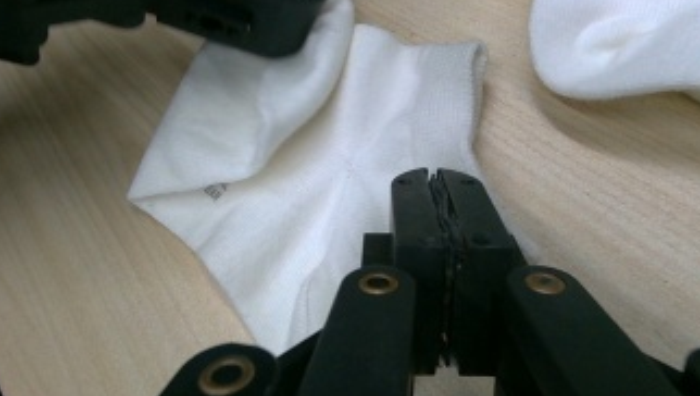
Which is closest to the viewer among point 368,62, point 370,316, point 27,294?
point 370,316

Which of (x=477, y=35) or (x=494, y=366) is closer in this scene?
(x=494, y=366)

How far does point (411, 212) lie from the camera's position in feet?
0.263

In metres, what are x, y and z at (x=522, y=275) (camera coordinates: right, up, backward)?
(0.025, -0.011, -0.066)

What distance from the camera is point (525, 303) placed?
60 millimetres

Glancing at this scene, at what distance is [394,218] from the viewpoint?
0.259 feet

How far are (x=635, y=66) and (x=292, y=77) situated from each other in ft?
0.274

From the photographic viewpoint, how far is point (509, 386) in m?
0.066

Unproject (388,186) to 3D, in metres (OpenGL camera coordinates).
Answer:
(0.009, 0.003, -0.104)

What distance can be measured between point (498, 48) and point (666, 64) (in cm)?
4.4

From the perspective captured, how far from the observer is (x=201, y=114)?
0.137 metres

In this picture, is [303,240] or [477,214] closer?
[477,214]

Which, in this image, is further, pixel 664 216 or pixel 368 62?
pixel 368 62

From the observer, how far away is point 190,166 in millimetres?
131

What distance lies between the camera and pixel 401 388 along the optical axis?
5.0 cm

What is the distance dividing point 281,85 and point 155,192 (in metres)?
0.045

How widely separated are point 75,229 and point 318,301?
3.89 inches

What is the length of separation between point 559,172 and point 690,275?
3.4 centimetres

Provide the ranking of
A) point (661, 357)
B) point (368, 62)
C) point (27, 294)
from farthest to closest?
point (27, 294) > point (368, 62) > point (661, 357)

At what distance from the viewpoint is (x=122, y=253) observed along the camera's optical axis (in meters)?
0.146

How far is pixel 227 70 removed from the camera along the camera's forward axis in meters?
0.137

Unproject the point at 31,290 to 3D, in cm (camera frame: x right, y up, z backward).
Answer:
(-9.6, -2.8, -15.3)

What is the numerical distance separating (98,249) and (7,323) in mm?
34
